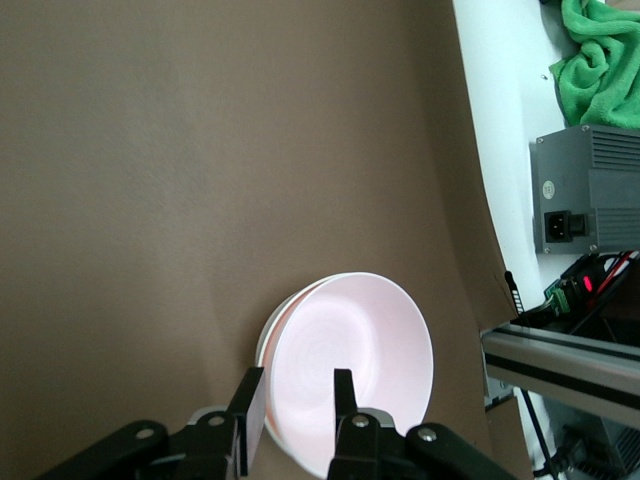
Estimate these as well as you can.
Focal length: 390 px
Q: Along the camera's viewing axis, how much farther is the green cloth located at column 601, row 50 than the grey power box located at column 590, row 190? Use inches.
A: roughly 2.2 inches
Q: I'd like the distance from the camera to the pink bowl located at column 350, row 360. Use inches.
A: roughly 10.5 inches
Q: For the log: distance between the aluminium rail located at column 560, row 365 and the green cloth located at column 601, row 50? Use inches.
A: roughly 13.3 inches
